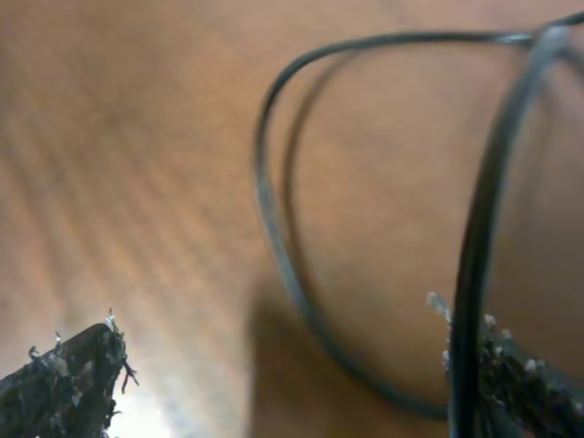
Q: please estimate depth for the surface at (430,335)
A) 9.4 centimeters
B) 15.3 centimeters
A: B
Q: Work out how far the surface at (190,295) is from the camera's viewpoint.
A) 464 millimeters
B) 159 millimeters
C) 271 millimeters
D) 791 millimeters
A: B
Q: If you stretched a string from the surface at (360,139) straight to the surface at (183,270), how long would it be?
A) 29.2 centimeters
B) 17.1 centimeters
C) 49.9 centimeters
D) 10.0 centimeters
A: D
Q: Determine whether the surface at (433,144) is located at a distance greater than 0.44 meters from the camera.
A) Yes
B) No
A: B
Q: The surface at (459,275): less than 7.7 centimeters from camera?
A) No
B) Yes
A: A
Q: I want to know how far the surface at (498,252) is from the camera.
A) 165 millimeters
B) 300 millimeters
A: A
